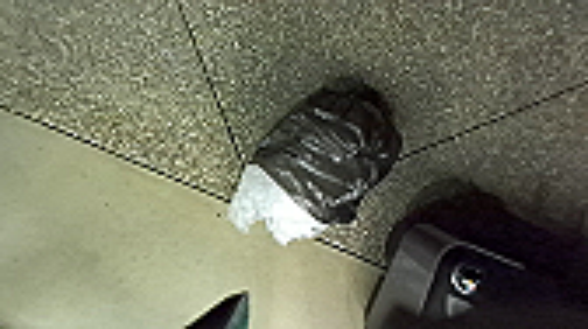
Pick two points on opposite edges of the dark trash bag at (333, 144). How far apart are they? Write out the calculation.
Physical size ≈ 23.5 cm
Edge pixels: (295, 109), (375, 183)
Size in the image = sqrt((375 - 295)^2 + (183 - 109)^2) = 109 px
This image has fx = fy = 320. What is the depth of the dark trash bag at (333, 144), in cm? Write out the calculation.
Depth = focal length * physical size / size in the image = 320 * 23.5 / 109 = 69.0 cm
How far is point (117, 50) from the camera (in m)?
0.870
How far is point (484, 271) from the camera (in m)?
0.545
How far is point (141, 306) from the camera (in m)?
0.892
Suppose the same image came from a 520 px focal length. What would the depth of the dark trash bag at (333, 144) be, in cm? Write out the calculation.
Depth = focal length * physical size / size in the image = 520 * 23.5 / 109 = 112.1 cm
